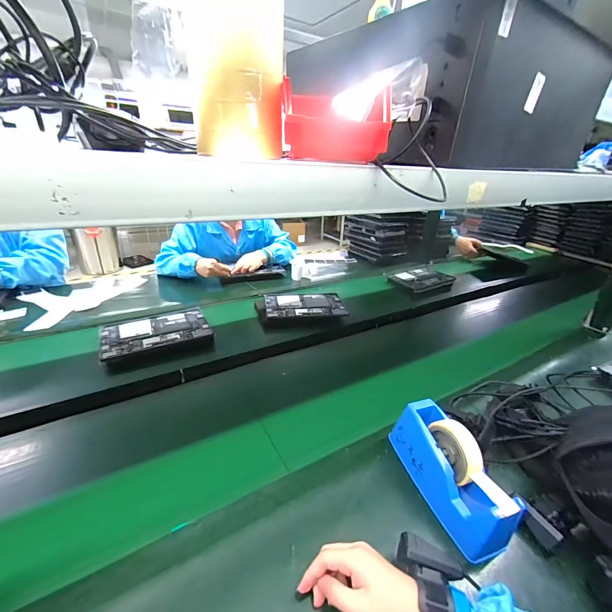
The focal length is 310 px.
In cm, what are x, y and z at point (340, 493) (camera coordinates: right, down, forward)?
(5.4, 29.5, 48.1)

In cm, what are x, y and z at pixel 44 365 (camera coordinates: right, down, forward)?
(-62.3, 14.2, 73.1)

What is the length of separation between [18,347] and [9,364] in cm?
5.6

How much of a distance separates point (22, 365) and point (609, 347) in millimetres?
1586

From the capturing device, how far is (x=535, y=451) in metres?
0.528

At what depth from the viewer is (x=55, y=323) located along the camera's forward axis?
2.819 feet

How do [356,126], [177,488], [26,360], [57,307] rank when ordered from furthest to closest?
[57,307] > [26,360] > [177,488] > [356,126]

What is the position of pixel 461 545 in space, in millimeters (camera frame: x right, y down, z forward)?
(212, 326, 417)

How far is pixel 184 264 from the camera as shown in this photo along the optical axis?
1.115 meters

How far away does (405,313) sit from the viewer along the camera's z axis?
1030mm

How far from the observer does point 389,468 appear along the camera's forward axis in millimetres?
517

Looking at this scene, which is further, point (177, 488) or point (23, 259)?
point (23, 259)

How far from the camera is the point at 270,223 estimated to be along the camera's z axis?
1399mm

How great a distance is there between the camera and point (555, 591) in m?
0.399

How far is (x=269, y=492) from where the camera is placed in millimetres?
463

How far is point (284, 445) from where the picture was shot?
1.783 feet

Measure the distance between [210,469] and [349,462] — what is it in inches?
9.28

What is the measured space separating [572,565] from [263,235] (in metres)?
1.310

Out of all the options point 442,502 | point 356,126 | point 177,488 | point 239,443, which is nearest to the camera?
point 356,126

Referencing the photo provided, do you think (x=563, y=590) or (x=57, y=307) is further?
(x=57, y=307)

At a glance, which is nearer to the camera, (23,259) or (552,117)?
(552,117)

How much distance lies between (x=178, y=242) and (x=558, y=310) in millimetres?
1405

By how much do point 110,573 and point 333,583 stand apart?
0.868 ft
